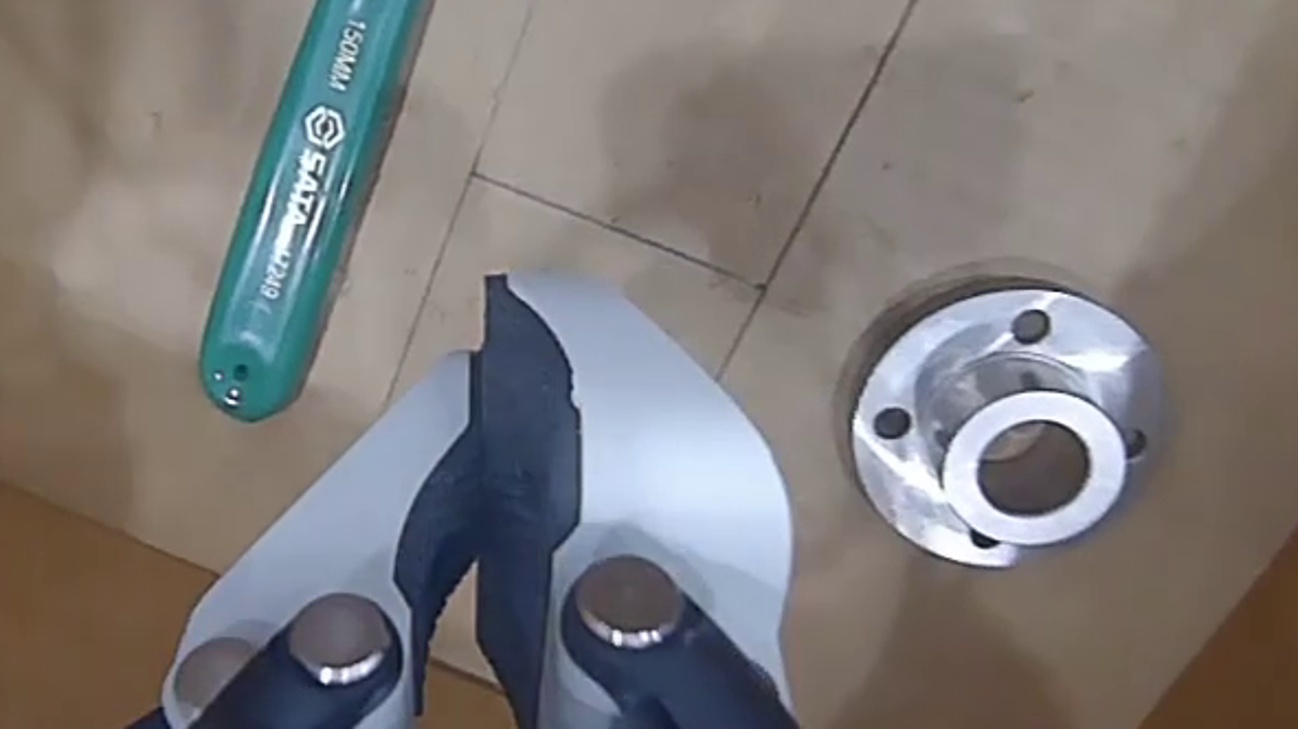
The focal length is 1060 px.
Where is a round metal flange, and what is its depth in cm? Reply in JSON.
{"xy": [1009, 420], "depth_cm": 17.9}
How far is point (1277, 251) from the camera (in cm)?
18.2
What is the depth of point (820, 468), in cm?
21.3
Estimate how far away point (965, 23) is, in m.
0.178
